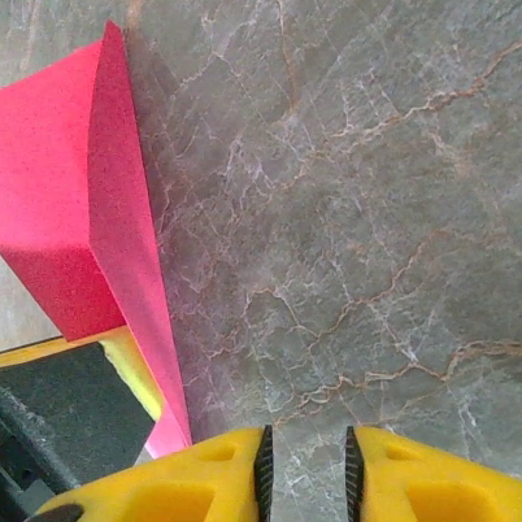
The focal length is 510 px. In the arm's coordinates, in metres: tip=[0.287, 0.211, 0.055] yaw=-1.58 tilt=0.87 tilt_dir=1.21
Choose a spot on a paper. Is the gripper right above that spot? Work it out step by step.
Paper: pixel (39, 157)
Going straight down, the gripper lands at: (434, 390)
Offset right in the image ≈ -0.157 m
Offset up in the image ≈ 0.056 m
Image right, in the arm's axes = (cos(yaw), sin(yaw)) = (cos(-1.58), sin(-1.58)) = (-0.009, -1.000)
Image up, in the arm's axes = (-sin(yaw), cos(yaw)) = (1.000, -0.009)
Move = offset right * image right + offset up * image up = -0.157 * (-0.009, -1.000) + 0.056 * (1.000, -0.009) = (0.057, 0.156) m
New position = tip + move = (0.287, 0.211) + (0.057, 0.156) = (0.344, 0.367) m
Length of the move = sqrt(0.057^2 + 0.156^2) = 0.166 m
Lined up (within 0.02 m)? 0.166 >= 0.02, so no
